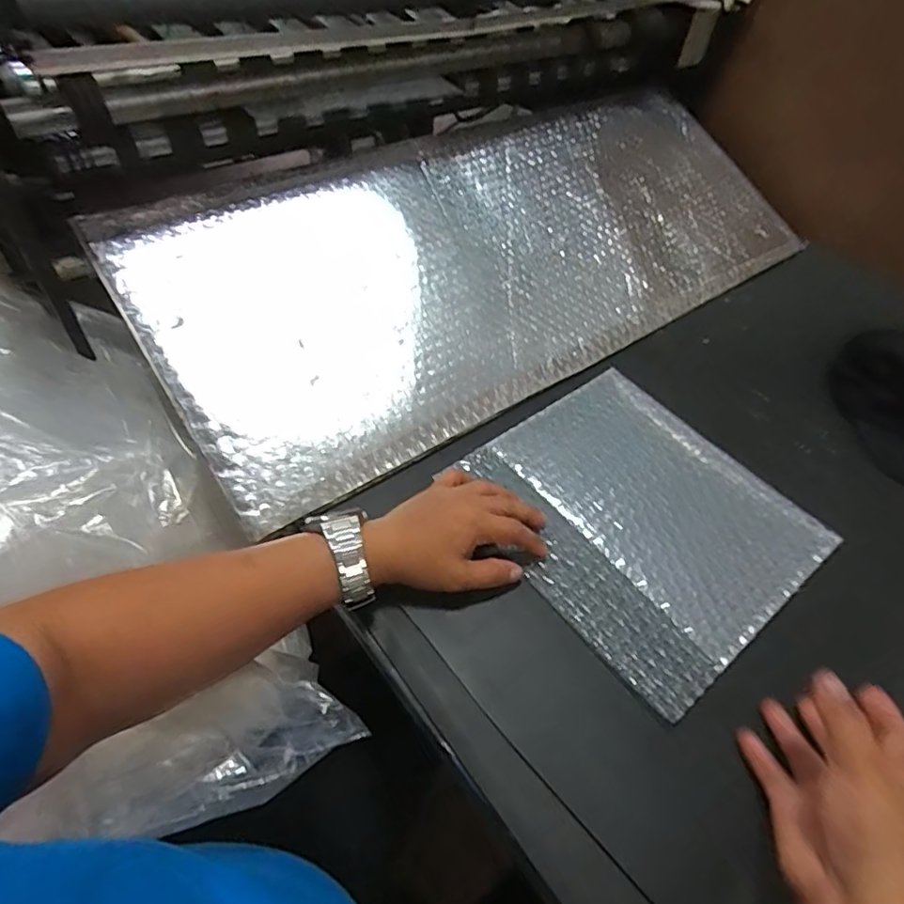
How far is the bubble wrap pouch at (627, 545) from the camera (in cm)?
48.1
